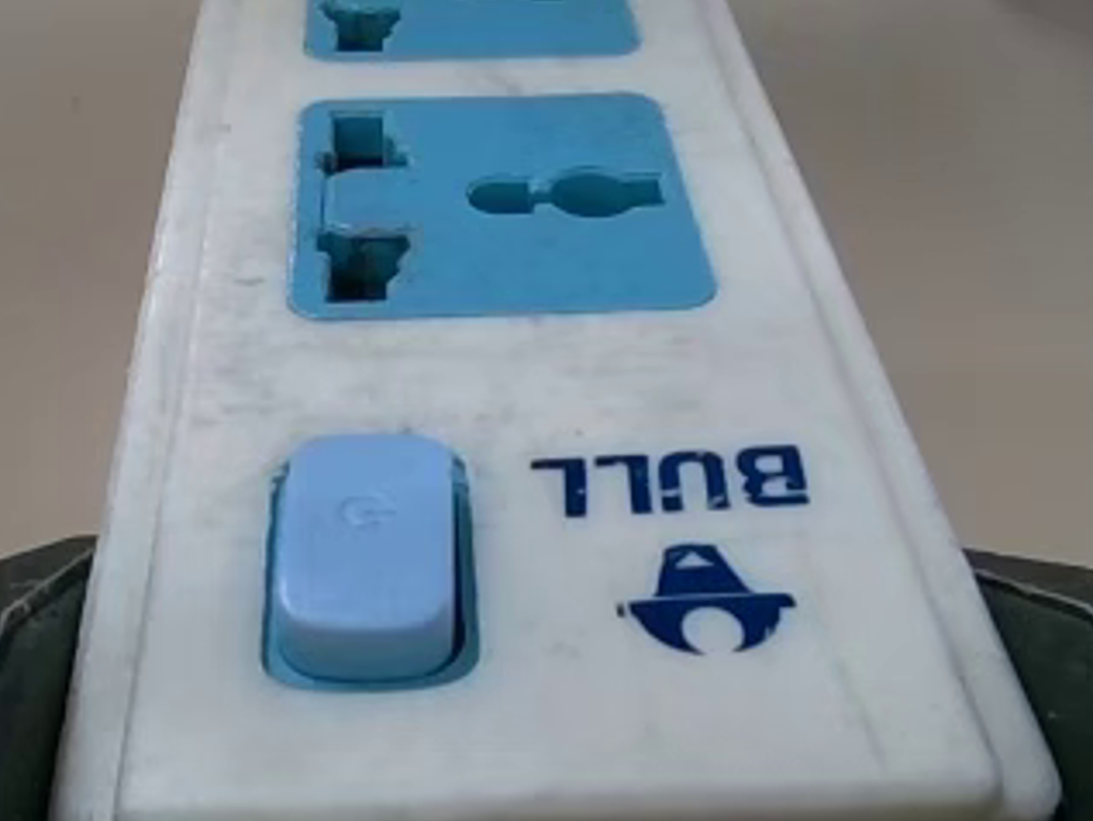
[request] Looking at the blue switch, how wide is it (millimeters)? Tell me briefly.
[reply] 10 mm, roughly.
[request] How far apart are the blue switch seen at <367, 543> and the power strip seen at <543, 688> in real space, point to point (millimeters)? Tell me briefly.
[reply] I'd say 13 mm.
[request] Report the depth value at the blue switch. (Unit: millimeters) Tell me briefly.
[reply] About 77 mm.
